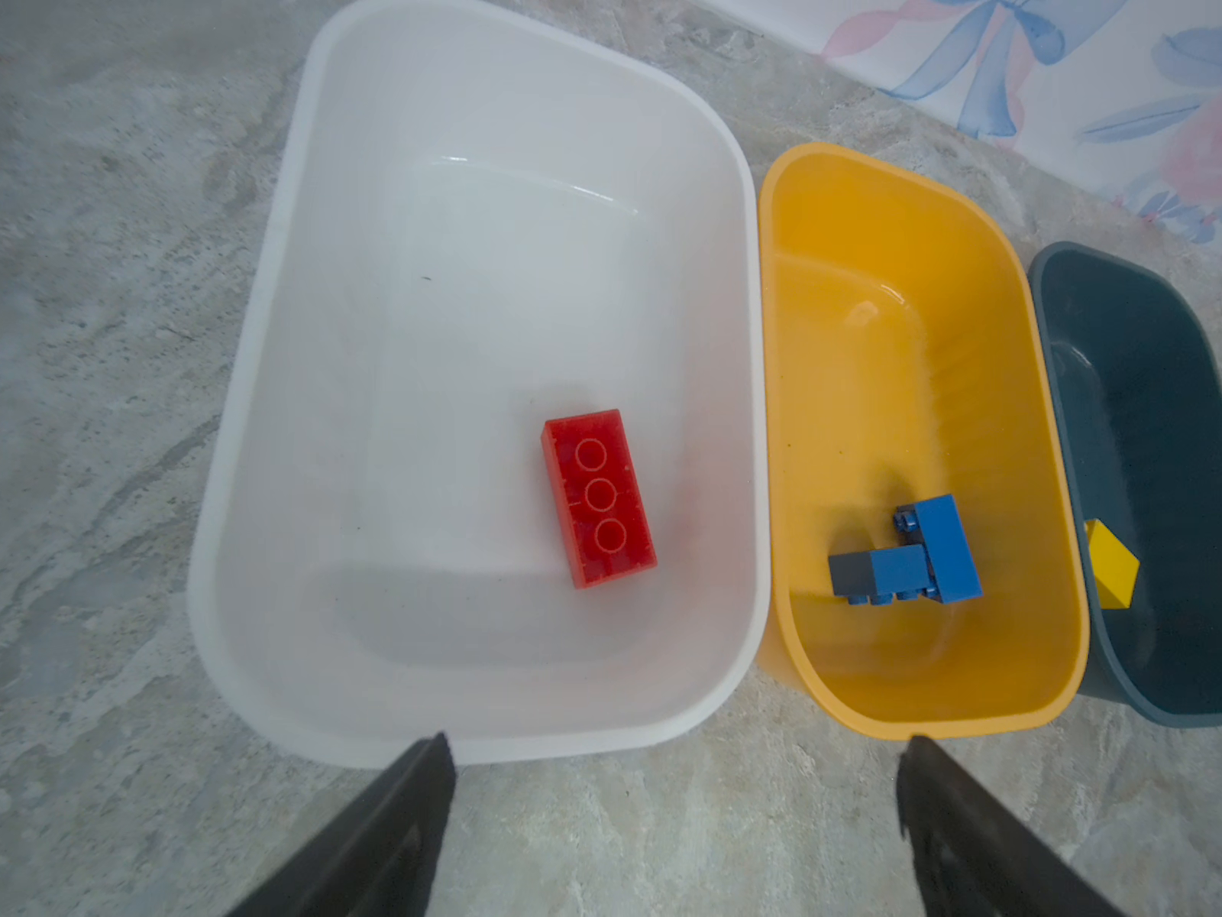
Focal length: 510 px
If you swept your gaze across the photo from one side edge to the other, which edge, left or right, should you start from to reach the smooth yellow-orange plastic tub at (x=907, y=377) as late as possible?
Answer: left
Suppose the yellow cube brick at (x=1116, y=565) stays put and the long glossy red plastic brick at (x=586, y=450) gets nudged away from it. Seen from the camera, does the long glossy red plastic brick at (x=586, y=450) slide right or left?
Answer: left
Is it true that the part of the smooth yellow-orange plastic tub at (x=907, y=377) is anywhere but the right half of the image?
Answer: no
